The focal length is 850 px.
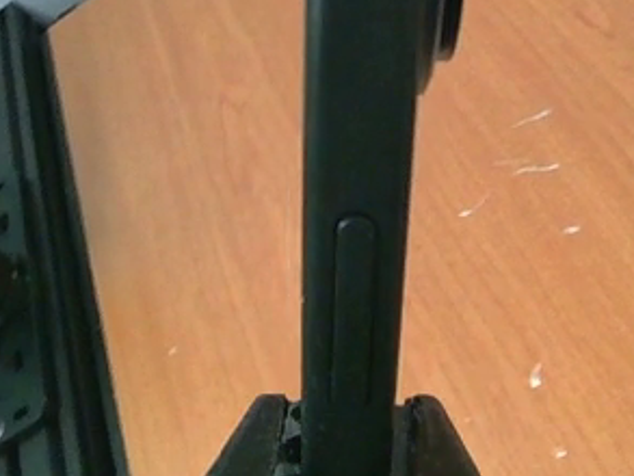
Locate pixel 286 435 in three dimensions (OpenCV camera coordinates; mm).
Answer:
(-3, 20, 90)

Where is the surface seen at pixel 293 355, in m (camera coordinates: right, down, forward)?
(-0.012, 0.058, 0.431)

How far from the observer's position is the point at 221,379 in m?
0.447

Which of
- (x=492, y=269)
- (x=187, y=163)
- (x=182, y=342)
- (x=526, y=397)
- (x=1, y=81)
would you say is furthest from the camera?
(x=1, y=81)

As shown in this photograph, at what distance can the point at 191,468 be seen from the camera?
1.420 feet

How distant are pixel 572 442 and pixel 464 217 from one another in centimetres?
11.9

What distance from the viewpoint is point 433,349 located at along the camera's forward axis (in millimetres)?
396

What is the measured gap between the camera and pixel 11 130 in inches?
24.94

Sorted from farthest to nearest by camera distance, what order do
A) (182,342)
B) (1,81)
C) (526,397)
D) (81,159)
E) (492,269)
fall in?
1. (1,81)
2. (81,159)
3. (182,342)
4. (492,269)
5. (526,397)

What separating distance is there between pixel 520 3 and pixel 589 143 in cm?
10.4

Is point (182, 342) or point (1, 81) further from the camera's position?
point (1, 81)

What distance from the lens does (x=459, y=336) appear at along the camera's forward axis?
391 millimetres

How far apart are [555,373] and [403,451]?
0.967 feet

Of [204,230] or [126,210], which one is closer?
[204,230]

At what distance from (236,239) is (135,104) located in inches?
6.27

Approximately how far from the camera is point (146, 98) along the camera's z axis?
581 millimetres

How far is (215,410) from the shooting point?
441 millimetres

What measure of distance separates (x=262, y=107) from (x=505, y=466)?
0.264 meters

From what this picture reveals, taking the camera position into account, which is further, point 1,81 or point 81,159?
point 1,81

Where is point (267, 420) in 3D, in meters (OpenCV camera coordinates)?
(-0.005, 0.018, 0.088)

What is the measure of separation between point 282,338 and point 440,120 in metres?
0.141

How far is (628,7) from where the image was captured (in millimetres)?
421

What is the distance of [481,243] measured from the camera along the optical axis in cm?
40.6
